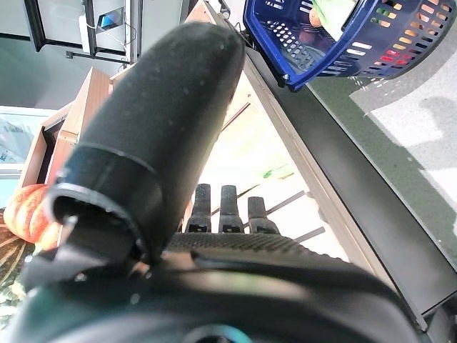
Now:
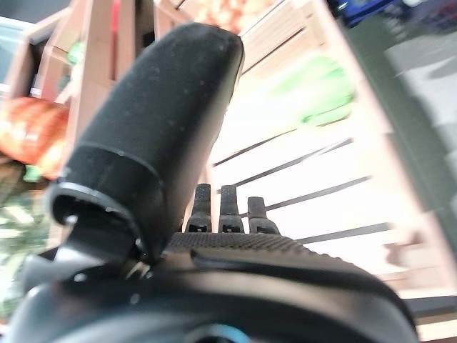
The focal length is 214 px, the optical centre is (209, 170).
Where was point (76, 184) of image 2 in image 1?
on the gripper
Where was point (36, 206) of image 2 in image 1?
hidden
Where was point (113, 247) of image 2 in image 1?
on the gripper
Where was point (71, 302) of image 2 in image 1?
on the gripper
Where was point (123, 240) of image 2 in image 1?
on the gripper
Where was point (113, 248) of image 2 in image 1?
on the gripper
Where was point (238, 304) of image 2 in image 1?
on the gripper
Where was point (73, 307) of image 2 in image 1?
on the gripper
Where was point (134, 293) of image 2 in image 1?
on the gripper
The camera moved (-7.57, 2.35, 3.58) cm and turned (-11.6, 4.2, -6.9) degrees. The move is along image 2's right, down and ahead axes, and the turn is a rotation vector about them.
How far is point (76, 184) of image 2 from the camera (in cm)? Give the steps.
Match in image 1: it moves with the camera, so can't triangulate
Estimated depth ≈ 4.5 cm
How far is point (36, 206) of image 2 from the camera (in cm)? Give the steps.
Match in image 1: hidden, so can't triangulate
Estimated depth ≈ 30.1 cm
